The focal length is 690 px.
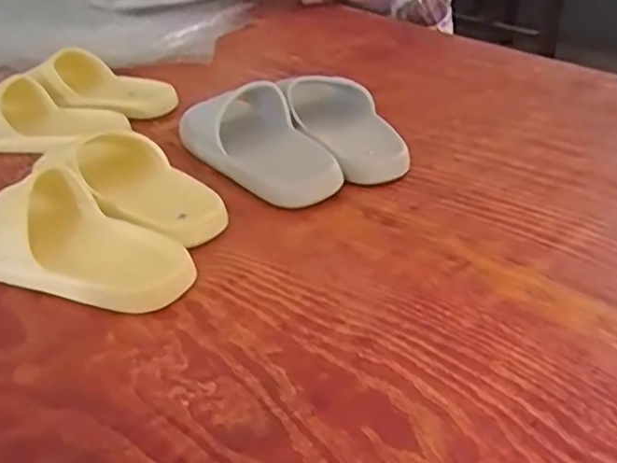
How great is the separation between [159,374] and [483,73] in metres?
0.711

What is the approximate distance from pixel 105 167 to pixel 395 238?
1.114 feet

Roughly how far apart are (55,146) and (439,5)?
101.3cm

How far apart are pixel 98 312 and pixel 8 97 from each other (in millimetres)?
433

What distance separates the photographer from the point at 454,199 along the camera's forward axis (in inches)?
26.65

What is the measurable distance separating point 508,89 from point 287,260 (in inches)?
19.86

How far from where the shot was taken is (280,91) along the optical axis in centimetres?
77.2

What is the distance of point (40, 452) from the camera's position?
0.433 m

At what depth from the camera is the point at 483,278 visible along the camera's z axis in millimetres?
567

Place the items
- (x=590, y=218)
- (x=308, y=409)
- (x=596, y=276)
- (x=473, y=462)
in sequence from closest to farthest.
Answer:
(x=473, y=462), (x=308, y=409), (x=596, y=276), (x=590, y=218)

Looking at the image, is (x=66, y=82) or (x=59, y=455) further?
(x=66, y=82)

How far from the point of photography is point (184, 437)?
43.4 cm

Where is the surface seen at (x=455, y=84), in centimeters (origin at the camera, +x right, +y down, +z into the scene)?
(20.0, -20.1, 94.7)

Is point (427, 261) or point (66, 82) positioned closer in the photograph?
point (427, 261)

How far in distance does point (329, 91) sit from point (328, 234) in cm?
25.8

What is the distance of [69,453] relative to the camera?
431 mm

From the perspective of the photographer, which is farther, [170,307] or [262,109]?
[262,109]

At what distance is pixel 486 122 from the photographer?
0.833 meters

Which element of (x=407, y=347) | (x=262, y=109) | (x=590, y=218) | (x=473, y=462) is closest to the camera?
(x=473, y=462)

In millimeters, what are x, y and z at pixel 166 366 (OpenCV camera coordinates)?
(-101, 96, 489)

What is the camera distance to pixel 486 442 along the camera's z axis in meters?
0.422

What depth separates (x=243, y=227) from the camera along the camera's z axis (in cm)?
63.5

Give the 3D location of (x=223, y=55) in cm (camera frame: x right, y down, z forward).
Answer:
(-13.4, -27.8, 108.5)
